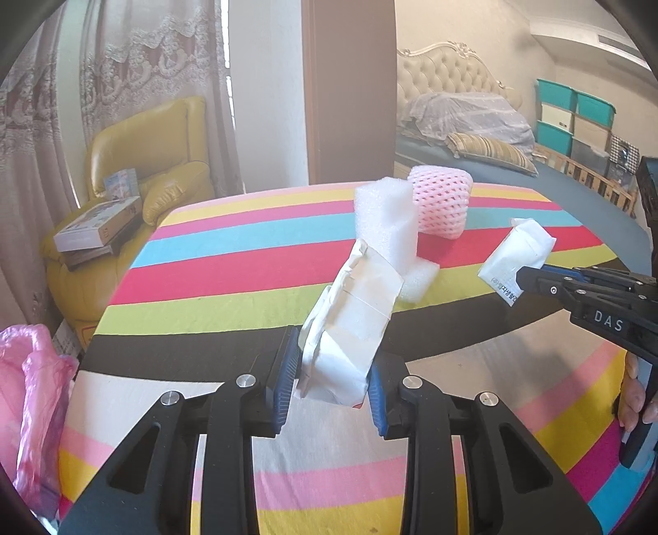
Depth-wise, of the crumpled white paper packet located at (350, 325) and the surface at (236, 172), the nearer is the crumpled white paper packet located at (350, 325).
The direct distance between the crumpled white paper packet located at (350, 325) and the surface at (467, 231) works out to 25.8 centimeters.
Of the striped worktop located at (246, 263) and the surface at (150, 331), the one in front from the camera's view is the surface at (150, 331).
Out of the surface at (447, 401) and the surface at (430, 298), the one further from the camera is the surface at (430, 298).
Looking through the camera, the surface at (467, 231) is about 28.5 centimeters away.
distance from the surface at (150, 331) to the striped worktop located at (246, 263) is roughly 11.9 centimeters
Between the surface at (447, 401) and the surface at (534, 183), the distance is 146.2 centimeters.
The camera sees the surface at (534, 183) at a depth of 96.2 centimeters.
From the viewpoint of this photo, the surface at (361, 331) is 9.9 centimeters away.
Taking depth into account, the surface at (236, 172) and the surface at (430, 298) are 161.0 centimeters apart.
